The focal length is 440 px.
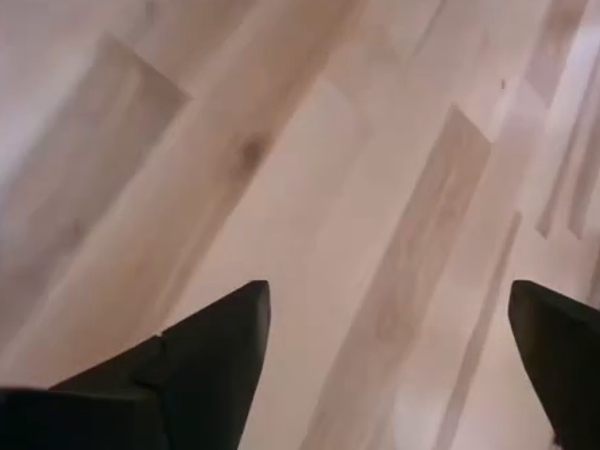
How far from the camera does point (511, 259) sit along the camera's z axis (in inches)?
13.85

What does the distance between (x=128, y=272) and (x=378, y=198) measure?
154mm

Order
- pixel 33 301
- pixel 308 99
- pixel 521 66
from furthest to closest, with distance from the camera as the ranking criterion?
1. pixel 521 66
2. pixel 308 99
3. pixel 33 301

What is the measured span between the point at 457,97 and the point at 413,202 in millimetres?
101

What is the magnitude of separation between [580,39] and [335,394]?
0.415 m

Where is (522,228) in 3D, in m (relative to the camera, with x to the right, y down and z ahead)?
(0.195, 0.003, 0.361)

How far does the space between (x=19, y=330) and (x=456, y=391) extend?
0.267m

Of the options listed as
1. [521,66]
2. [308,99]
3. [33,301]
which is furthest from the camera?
[521,66]

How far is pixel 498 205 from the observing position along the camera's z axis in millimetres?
347

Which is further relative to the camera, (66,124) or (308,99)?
(308,99)

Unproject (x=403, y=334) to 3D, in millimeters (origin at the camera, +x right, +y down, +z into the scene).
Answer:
(70, 74, 287)

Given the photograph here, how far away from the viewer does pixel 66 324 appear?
196 millimetres

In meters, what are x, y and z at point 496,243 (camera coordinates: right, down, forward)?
(0.162, 0.015, 0.343)

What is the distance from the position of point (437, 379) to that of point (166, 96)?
248mm

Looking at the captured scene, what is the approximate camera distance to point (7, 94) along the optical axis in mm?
193

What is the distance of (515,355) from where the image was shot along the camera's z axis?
344 millimetres

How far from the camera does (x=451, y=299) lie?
311mm

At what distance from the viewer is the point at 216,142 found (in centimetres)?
23.4

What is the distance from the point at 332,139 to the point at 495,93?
0.590 ft

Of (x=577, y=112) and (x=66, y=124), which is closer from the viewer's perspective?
(x=66, y=124)

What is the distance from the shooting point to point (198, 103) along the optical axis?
23.1cm

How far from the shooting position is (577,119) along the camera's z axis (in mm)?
401

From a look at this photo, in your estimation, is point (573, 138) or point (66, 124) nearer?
point (66, 124)
